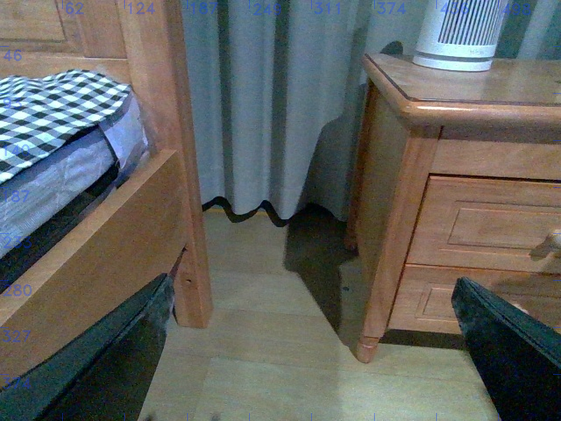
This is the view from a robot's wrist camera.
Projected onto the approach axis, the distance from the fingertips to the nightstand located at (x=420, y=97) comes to 33.0 cm.
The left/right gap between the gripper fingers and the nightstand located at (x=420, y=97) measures 15.0 cm right.
